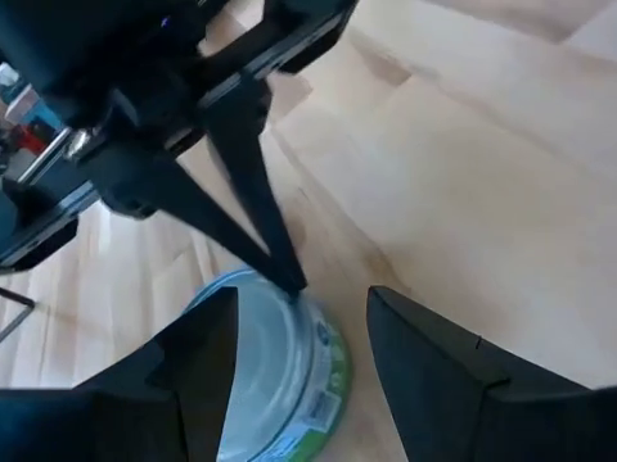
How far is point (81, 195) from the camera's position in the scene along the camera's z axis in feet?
0.473

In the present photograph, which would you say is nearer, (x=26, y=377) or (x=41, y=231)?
(x=41, y=231)

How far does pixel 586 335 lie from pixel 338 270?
0.329 ft

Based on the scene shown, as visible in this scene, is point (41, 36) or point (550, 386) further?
point (41, 36)

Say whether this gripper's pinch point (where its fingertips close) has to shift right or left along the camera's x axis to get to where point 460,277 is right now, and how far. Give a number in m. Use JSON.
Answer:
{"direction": "right", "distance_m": 0.060}

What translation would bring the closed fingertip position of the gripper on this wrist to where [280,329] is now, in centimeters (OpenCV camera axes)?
(-1.1, 1.8, 4.9)

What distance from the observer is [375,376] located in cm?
16.8

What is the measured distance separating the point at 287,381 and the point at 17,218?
0.353ft

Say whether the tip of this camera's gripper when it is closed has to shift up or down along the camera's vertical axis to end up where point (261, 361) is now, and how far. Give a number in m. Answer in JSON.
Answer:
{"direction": "down", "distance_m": 0.030}

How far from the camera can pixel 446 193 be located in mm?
194

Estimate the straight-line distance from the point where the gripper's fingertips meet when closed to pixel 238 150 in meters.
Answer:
0.068

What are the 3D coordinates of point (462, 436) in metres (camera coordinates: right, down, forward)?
(0.024, 0.032, 0.067)

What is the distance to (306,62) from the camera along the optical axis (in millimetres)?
201

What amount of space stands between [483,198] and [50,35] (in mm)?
165

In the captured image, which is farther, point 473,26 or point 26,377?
point 26,377

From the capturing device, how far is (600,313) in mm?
139

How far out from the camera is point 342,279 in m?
0.201

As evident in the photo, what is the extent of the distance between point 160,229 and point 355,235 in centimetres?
18.2

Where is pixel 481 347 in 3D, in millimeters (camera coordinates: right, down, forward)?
(30, 20, 74)

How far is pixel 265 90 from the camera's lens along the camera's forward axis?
0.488ft

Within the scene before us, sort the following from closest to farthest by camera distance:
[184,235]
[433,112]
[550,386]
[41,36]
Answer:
[550,386]
[41,36]
[433,112]
[184,235]

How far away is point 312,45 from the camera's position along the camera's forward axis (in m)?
0.187

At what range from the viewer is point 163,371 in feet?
0.198

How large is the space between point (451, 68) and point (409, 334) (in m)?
0.193

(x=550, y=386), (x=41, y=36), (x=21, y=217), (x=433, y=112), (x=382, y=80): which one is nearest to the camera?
(x=550, y=386)

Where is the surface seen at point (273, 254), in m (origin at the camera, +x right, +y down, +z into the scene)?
(-0.014, 0.009, 0.158)

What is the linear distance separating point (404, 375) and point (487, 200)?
117 mm
